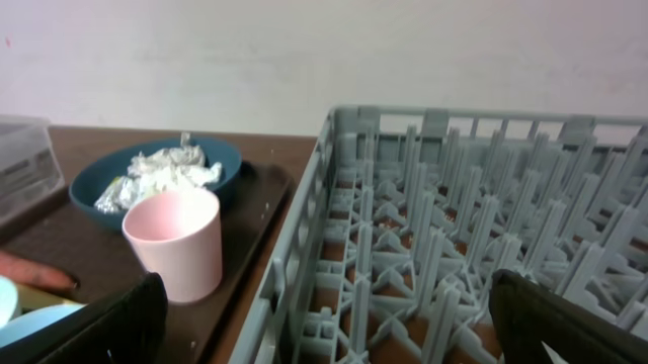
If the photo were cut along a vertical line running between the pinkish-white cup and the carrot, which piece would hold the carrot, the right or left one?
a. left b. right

a.

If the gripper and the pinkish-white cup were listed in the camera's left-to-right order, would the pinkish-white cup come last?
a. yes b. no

b.

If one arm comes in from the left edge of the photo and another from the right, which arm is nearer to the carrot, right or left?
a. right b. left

b.

